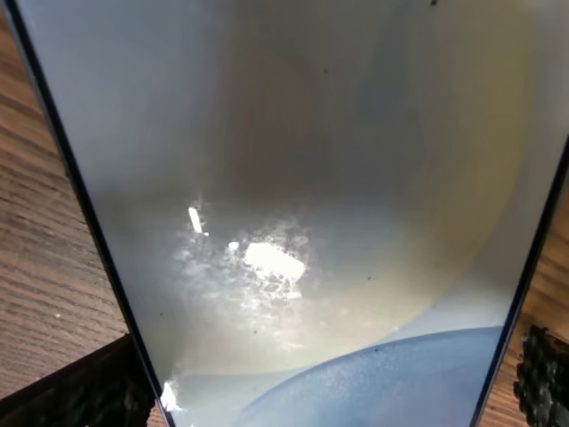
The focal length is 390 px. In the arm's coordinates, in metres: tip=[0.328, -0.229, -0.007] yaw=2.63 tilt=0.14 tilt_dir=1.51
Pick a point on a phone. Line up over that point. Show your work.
Phone: pixel (315, 144)
Spot straight below the gripper: (338, 350)
Gap right in the picture ~ -0.004 m
Gap up in the picture ~ 0.056 m
Picture right, in the arm's axes = (cos(yaw), sin(yaw)) = (cos(2.63), sin(2.63)) = (-0.872, 0.490)
Picture up, in the arm's axes = (-sin(yaw), cos(yaw)) = (-0.490, -0.872)
Move = gap right * picture right + gap up * picture up = -0.004 * (-0.872, 0.490) + 0.056 * (-0.490, -0.872) = (-0.024, -0.051) m
Goal = tip + move = (0.328, -0.229) + (-0.024, -0.051) = (0.304, -0.280) m
Length of the move = sqrt((-0.024)**2 + (-0.051)**2) = 0.056 m
Lined up before moving (within 0.02 m)? 0.056 >= 0.02, so no
